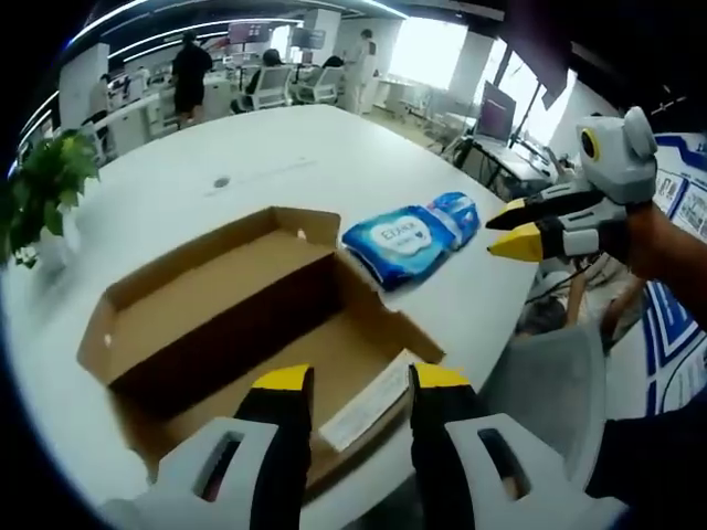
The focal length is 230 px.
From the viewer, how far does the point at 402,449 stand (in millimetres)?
193

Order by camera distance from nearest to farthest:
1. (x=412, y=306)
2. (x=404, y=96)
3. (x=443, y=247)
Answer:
(x=412, y=306), (x=443, y=247), (x=404, y=96)

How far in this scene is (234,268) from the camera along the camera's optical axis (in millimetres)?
244

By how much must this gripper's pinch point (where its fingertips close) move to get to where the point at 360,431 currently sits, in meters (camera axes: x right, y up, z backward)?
(0.001, -0.087, -0.029)

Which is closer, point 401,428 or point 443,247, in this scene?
point 401,428

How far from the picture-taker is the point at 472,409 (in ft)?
0.20

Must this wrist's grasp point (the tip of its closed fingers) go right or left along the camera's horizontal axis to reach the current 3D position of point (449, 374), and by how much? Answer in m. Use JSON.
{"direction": "right", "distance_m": 0.040}

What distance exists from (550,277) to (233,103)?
341.2 centimetres

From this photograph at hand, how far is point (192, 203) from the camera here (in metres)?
0.36

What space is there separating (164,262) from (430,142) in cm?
379.5

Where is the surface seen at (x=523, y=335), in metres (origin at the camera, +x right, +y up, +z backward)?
(0.543, -0.245, -0.624)

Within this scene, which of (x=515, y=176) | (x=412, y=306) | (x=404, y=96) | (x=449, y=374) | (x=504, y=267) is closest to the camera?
(x=449, y=374)

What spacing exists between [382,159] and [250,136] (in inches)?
17.00

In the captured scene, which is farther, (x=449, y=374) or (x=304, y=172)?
(x=304, y=172)

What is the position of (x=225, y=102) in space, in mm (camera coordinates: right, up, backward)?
(-1688, 1985, -1997)

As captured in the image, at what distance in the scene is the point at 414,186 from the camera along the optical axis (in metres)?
0.55

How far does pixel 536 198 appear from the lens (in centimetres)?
17.7

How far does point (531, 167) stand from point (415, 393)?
3.729ft

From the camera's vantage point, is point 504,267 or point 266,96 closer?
point 504,267

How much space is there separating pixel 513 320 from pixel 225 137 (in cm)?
90.9

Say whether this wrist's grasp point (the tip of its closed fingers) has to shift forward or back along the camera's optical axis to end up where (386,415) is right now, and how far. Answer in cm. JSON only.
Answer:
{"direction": "forward", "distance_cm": 4.2}

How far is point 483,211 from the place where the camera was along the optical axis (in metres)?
0.56

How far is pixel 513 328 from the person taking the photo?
331 mm

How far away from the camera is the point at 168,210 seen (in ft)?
1.12

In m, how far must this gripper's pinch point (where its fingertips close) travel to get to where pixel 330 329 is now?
0.16

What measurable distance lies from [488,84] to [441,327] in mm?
851

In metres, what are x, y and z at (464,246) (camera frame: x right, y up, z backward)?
(0.206, 0.032, -0.439)
